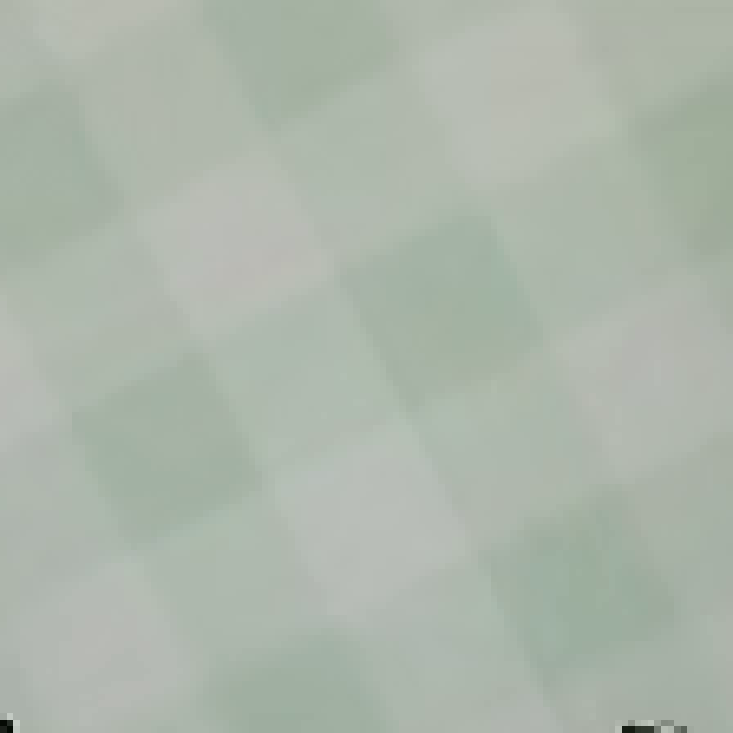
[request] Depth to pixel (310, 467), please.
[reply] 39.4 centimeters
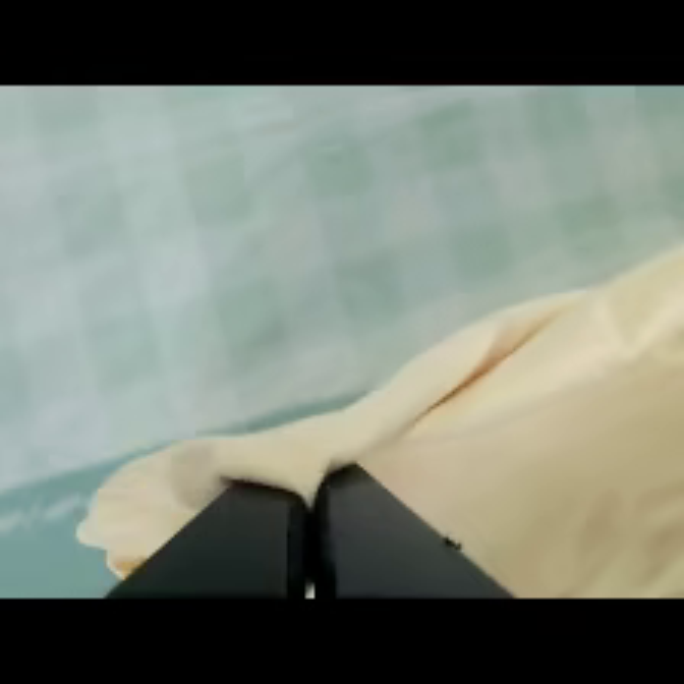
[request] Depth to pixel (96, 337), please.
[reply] 43.3 centimeters
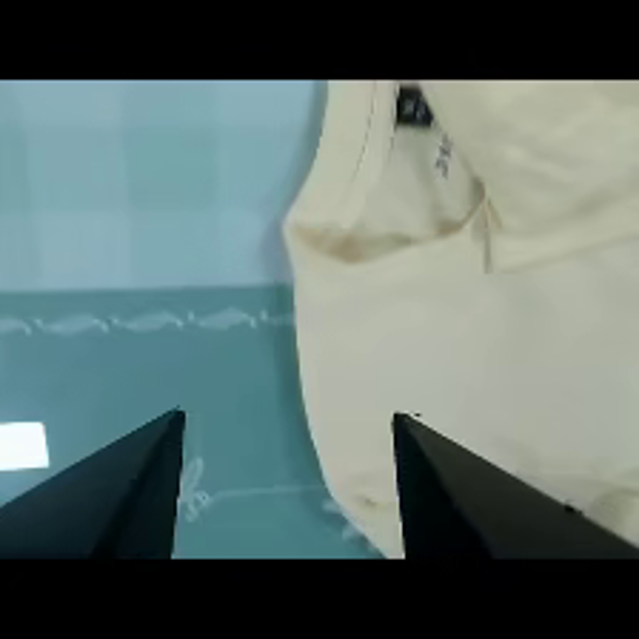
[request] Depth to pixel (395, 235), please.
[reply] 32.7 centimeters
